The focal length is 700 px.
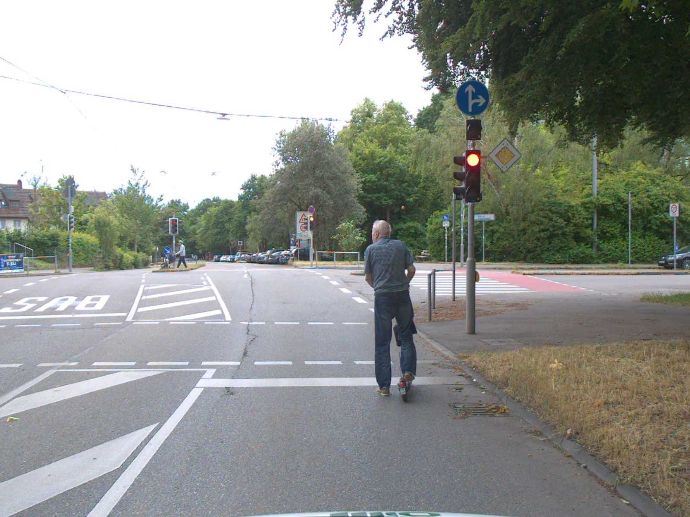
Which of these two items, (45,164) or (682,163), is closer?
(682,163)

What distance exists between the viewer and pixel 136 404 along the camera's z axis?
6.87m

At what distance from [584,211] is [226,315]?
106 feet

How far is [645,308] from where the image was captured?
15488mm

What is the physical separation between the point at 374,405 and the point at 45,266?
41349 mm

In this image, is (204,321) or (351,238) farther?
(351,238)

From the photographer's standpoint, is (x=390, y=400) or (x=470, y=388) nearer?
(x=390, y=400)

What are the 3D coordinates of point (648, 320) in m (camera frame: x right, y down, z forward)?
(5.82, 1.14, 13.32)

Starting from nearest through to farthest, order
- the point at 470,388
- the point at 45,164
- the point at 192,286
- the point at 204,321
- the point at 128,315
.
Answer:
the point at 470,388
the point at 204,321
the point at 128,315
the point at 192,286
the point at 45,164

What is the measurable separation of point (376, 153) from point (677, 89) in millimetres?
46568

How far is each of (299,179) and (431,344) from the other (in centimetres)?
4196

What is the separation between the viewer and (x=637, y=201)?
4284cm

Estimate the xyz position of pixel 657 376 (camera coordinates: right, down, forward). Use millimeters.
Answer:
(2979, 1076, 6625)

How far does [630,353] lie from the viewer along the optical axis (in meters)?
7.96

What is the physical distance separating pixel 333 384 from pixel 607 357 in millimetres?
3072

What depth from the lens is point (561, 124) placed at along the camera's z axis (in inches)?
805

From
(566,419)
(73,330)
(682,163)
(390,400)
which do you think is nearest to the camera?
(566,419)

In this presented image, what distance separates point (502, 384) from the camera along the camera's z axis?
7612 millimetres

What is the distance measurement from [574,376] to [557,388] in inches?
14.9

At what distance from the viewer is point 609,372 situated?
7.03 m

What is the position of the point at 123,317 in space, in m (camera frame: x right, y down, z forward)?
(-4.78, 1.21, 15.11)

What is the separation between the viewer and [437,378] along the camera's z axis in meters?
8.44

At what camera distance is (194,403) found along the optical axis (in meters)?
7.01
